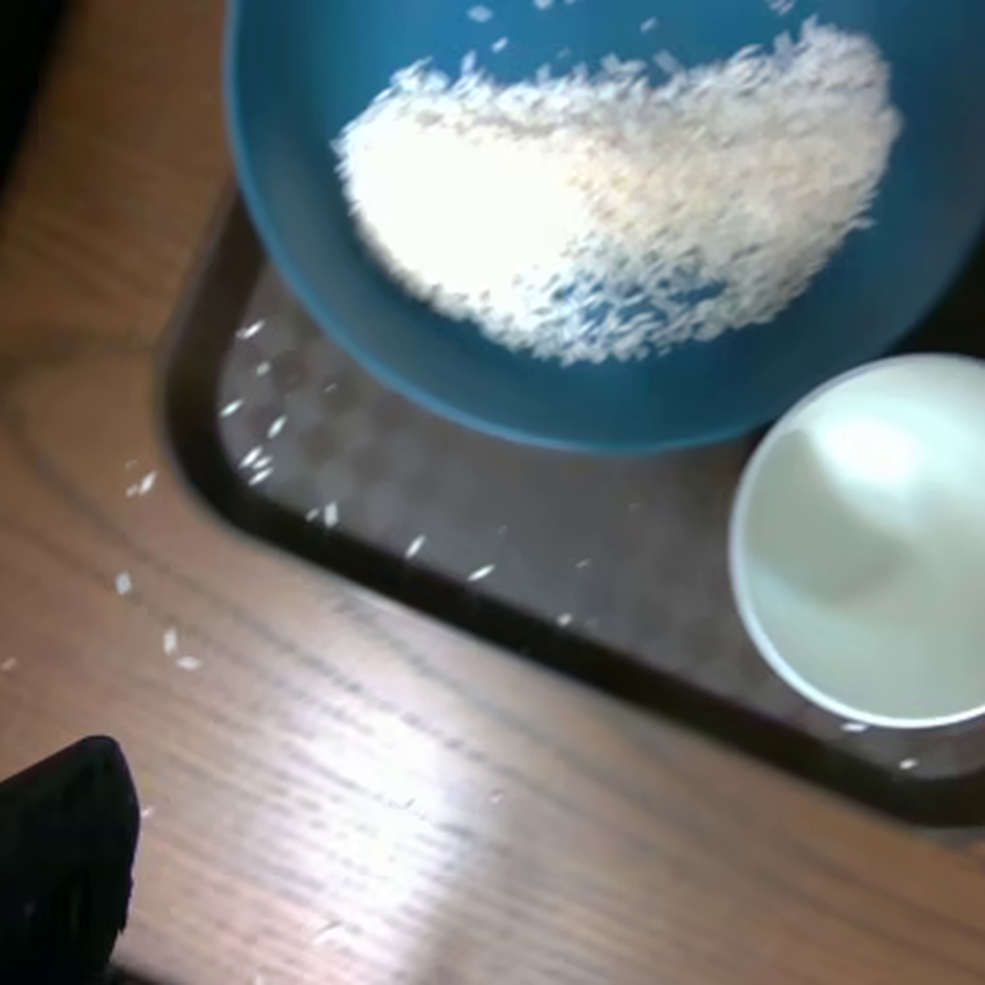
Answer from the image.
(1) Distance, please: fingertips to the white cup.
Solution: Approx. 19.4 cm.
